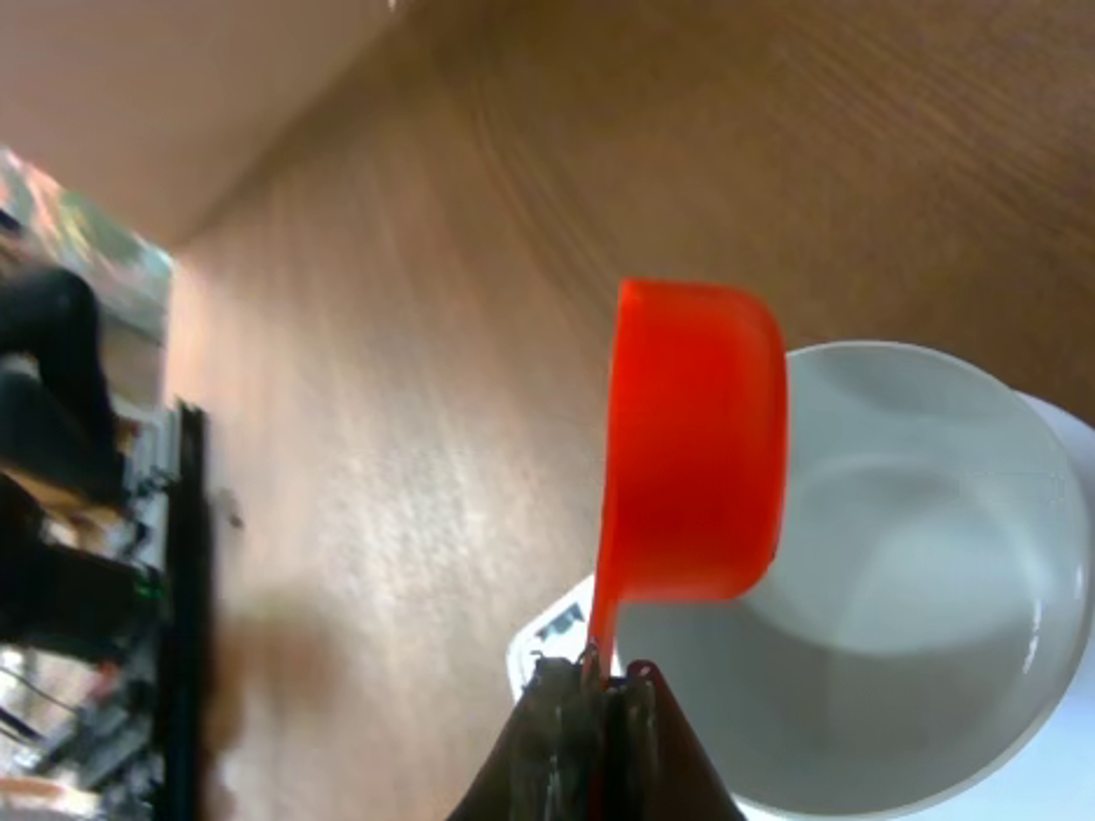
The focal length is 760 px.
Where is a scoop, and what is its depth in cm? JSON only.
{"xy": [698, 394], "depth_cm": 10.7}
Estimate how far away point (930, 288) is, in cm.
30.3
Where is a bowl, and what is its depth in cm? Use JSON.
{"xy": [869, 679], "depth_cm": 20.8}
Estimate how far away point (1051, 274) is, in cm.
27.7
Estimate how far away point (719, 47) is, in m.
0.46
